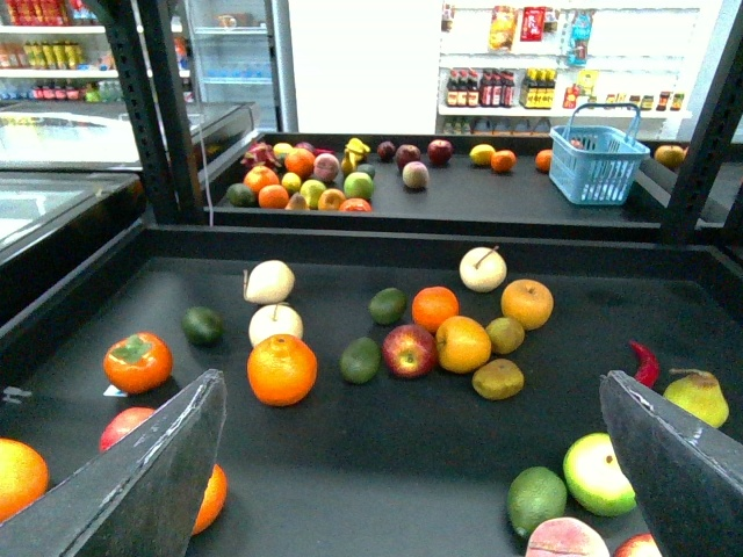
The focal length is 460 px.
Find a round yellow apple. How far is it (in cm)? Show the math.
Position in the image: (528, 303)
Endpoints: (505, 288), (549, 317)
Apparent size = √((549 − 505)² + (317 − 288)²) = 53 px
Physical size ≈ 9.1 cm
Distance from the camera = focal length × physical size / apparent size = 460 × 9.1 / 53 = 79.0 cm
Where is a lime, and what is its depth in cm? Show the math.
Position in the image: (538, 499)
Endpoints: (507, 516), (562, 480)
Apparent size = √((562 − 507)² + (516 − 480)²) = 66 px
Physical size ≈ 7.5 cm
Distance from the camera = focal length × physical size / apparent size = 460 × 7.5 / 66 = 52.3 cm
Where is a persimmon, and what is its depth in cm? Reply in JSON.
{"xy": [137, 361], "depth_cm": 64.8}
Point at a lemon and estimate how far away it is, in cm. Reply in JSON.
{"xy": [296, 183], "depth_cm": 154.1}
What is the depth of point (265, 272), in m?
0.886
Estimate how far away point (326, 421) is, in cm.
64.0
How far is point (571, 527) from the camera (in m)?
0.445
